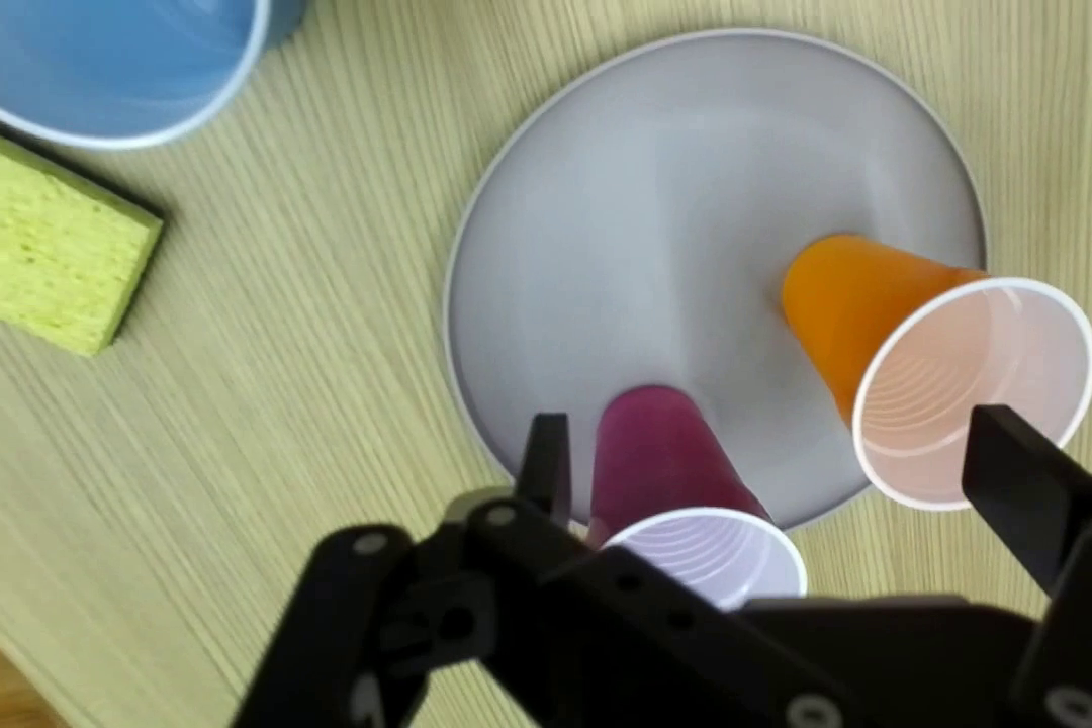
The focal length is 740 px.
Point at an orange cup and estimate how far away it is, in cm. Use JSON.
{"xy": [930, 337], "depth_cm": 31.7}
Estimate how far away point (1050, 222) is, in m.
0.37
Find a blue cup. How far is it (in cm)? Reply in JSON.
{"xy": [108, 74], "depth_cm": 21.2}
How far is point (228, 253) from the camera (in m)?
0.33
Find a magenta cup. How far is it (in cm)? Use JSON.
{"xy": [678, 512], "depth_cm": 26.5}
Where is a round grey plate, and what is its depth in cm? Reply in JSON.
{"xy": [737, 143], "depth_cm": 33.0}
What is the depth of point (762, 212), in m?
0.35
